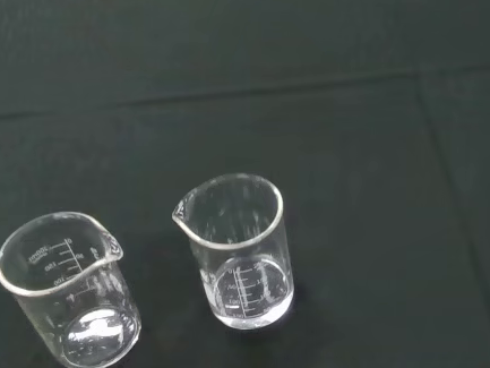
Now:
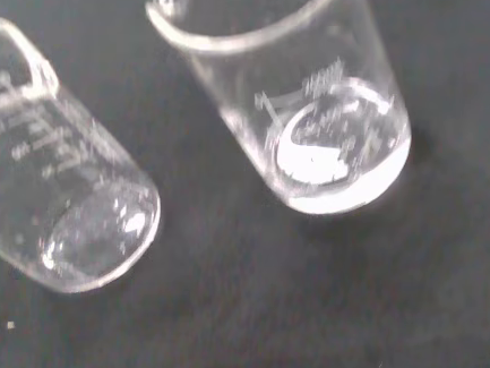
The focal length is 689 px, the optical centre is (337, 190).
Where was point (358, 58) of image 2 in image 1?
[279, 252]
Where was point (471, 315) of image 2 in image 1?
out of view
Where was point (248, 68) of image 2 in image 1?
[230, 255]
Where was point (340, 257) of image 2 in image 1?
[254, 354]
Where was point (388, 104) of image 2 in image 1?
[288, 273]
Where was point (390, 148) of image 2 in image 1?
[286, 295]
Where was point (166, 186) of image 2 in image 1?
[143, 307]
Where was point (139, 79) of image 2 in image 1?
[117, 235]
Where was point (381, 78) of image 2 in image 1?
[287, 260]
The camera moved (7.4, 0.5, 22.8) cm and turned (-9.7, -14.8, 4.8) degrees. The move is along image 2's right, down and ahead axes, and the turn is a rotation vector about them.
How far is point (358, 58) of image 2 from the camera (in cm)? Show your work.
Same point in image 1: (279, 252)
Lens distortion: small
Corrected for the turn = (279, 252) rotated by (9.7, 14.8, -4.8) degrees = (459, 132)
Parallax in x = 459 - 358 = 101 px
Pixels from centre = 459 - 337 = 122 px
Depth = (focal length * move right - pixels from centre * move ahead) / parallax = (689 * 7.4 - 122 * 22.8) / 101 = (5098.6 - 2781.6) / 101 = 2317 / 101 = 22.9 cm
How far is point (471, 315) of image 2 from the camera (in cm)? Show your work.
Same point in image 1: out of view, so can't triangulate
Depth by eye: about 23.2 cm
